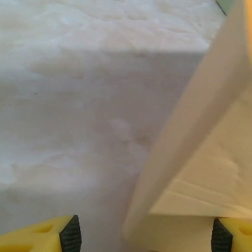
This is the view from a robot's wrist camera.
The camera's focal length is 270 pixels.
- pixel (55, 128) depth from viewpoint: 6 in
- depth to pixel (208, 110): 3 in
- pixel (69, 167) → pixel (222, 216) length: 3 in
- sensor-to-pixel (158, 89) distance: 8 in
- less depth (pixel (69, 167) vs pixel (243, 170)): pixel (243, 170)
